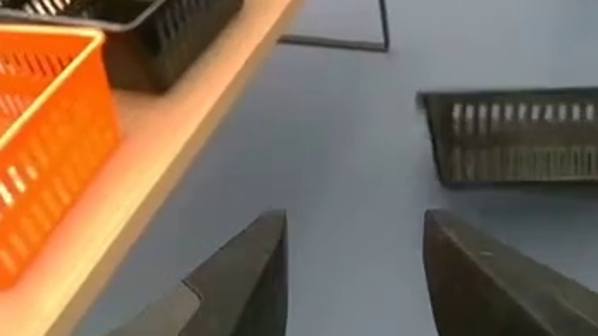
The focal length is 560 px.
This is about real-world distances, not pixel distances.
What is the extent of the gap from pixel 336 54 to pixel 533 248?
0.875 ft

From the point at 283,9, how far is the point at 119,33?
0.368 ft

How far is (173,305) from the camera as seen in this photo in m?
0.069

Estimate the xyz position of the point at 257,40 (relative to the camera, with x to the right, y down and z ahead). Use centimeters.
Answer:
(-2.3, -7.2, 31.2)

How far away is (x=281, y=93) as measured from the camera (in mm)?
514

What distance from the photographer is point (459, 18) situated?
534 millimetres

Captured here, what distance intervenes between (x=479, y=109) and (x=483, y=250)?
254 millimetres

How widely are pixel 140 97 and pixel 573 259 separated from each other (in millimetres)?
274

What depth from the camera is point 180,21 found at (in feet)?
0.899

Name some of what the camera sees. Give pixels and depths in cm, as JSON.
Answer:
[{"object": "shelf", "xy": [216, 116], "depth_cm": 28.6}]

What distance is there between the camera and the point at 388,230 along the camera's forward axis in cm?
38.7

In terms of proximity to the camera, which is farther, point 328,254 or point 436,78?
point 436,78

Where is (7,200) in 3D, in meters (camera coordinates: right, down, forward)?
(-0.111, 0.012, 0.213)

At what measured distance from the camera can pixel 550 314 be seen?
0.065 meters

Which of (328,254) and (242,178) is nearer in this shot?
(328,254)

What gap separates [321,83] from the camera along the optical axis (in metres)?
0.511

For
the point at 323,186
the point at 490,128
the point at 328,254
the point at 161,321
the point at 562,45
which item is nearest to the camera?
the point at 161,321

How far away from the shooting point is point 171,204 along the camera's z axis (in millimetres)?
449
